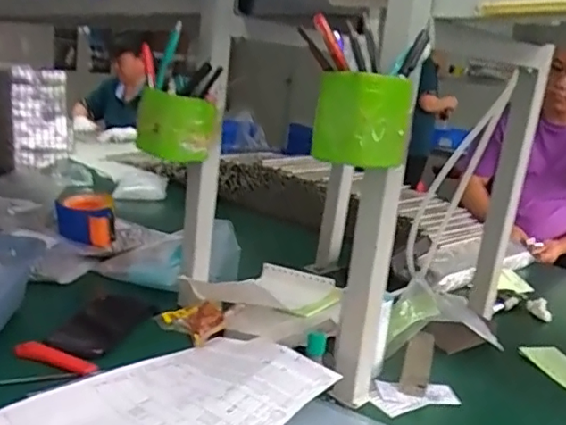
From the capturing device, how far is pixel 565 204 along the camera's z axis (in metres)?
1.96

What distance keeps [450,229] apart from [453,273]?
235 millimetres

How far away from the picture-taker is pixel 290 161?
1.53m

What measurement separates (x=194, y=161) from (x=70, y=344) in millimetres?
286

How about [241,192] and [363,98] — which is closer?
[363,98]

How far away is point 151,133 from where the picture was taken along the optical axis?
722mm

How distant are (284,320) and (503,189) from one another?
0.38 meters

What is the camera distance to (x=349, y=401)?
0.65m

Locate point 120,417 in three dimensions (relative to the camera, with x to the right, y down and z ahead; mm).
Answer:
(-163, 205, 563)

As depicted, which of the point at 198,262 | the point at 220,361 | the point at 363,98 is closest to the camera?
the point at 363,98

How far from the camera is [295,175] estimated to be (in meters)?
1.46

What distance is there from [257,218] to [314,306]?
1.963ft

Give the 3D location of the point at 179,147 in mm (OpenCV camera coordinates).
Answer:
(-134, -84, 728)

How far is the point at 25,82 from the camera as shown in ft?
5.82

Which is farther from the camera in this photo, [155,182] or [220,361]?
[155,182]

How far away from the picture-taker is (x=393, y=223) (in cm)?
60.6

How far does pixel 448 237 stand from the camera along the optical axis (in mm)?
1236

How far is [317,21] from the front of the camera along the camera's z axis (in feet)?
1.69

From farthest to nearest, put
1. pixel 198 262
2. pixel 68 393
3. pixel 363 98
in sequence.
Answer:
pixel 198 262, pixel 68 393, pixel 363 98

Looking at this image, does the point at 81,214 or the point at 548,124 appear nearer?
the point at 81,214

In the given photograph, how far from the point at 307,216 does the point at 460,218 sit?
1.219ft

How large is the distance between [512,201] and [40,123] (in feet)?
4.87

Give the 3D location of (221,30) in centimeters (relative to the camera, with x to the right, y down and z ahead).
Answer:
(-7.9, -23.5, 72.8)
